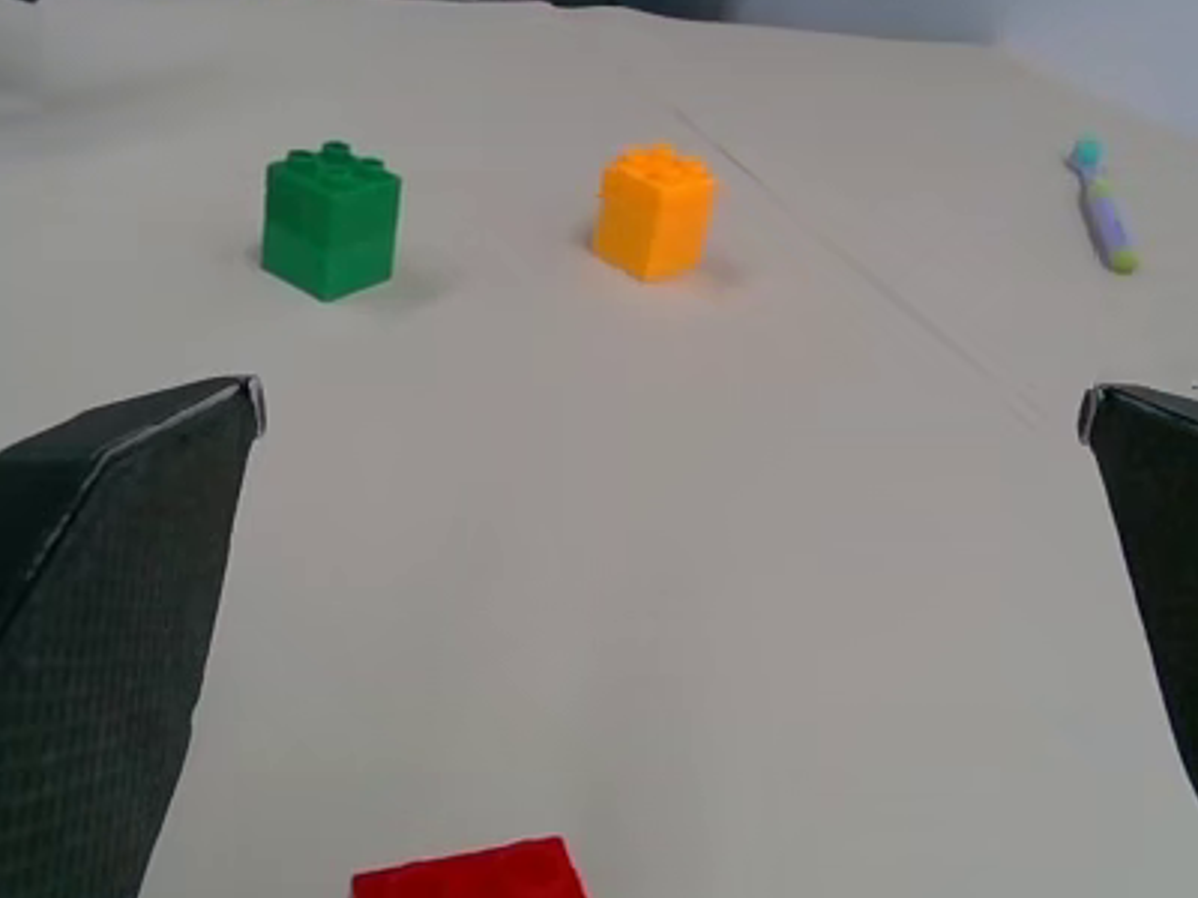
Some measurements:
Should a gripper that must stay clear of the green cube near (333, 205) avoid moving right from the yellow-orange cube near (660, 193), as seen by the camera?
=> No.
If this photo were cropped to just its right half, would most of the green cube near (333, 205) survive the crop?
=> No.
